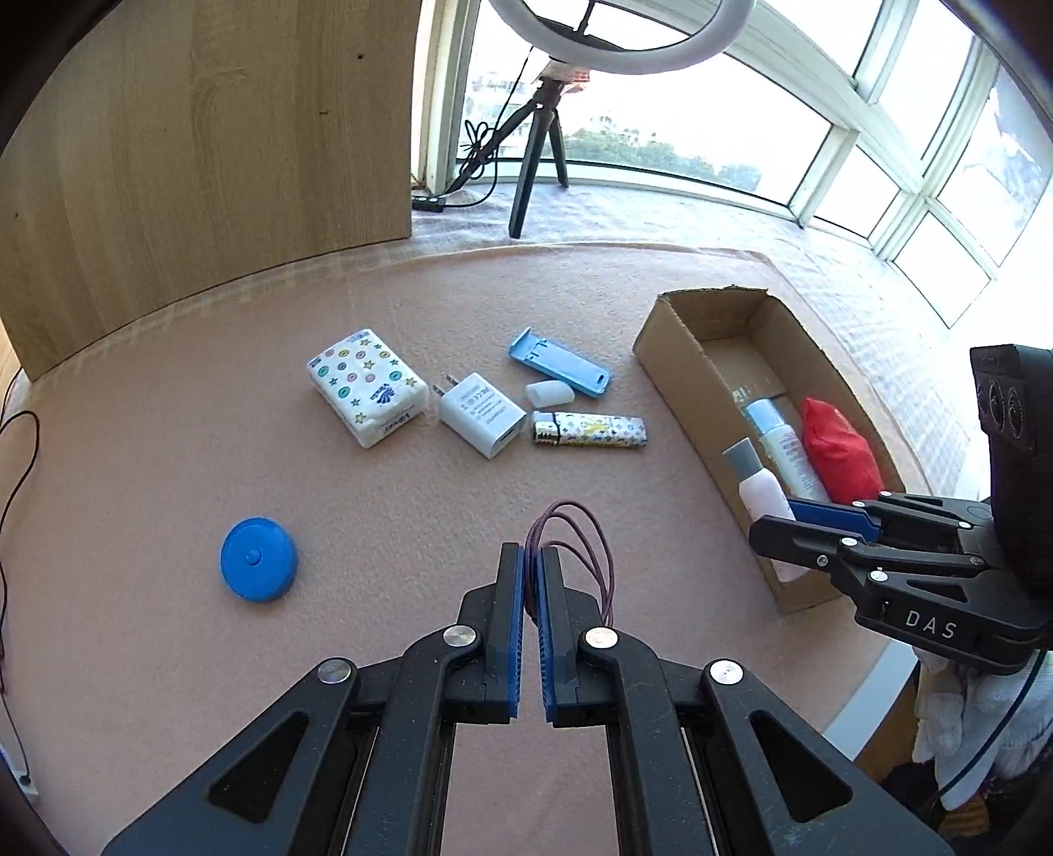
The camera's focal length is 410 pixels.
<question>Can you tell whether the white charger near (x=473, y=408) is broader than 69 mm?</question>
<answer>no</answer>
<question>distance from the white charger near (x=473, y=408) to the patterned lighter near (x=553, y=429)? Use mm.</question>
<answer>55 mm</answer>
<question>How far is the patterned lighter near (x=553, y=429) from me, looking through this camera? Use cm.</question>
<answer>26.8 cm</answer>
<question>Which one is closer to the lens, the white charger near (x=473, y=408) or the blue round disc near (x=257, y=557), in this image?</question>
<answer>the blue round disc</answer>
